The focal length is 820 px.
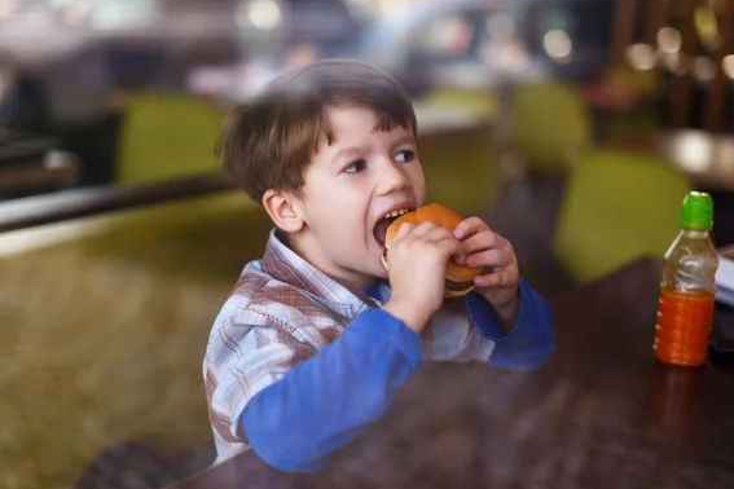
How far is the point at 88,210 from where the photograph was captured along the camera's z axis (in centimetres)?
162

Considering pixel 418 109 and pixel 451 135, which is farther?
pixel 451 135

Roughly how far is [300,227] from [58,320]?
45.2 inches

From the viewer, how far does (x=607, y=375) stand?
1.00 meters

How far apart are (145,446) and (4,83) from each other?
1701 mm

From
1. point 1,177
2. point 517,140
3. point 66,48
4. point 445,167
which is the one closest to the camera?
point 445,167

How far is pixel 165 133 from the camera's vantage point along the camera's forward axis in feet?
7.48

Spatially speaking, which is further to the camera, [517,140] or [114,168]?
[517,140]

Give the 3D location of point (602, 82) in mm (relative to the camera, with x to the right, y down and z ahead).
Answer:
(1600, -1104, 5593)

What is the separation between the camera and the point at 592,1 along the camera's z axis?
575 cm

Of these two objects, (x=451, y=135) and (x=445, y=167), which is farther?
(x=451, y=135)

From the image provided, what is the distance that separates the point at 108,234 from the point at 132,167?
2.69 feet

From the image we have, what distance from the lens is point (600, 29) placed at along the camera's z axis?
5837 millimetres

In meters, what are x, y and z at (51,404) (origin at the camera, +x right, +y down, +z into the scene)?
(-0.61, 0.31, 1.58)

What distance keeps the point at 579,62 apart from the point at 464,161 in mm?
4551

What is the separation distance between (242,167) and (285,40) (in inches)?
44.7

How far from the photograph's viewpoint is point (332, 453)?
2.24 feet

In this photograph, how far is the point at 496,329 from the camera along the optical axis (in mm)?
800

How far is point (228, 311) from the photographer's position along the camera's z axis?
698 millimetres

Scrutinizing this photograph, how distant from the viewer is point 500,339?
82 cm

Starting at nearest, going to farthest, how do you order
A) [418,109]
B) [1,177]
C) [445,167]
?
[418,109], [445,167], [1,177]

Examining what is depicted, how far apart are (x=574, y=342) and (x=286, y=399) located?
0.56m

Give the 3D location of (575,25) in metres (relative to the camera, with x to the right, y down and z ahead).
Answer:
(1.46, -1.53, 5.75)
